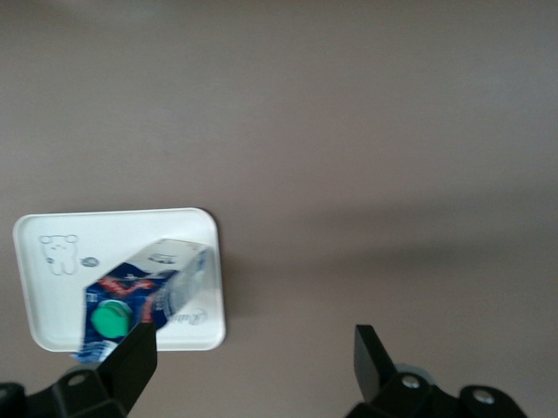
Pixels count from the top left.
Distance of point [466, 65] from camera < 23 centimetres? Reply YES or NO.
NO
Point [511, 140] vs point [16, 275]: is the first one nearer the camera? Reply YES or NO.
YES
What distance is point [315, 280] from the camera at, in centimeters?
49.8 centimetres
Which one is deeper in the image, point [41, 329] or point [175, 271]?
point [41, 329]
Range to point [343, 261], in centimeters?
49.0 centimetres
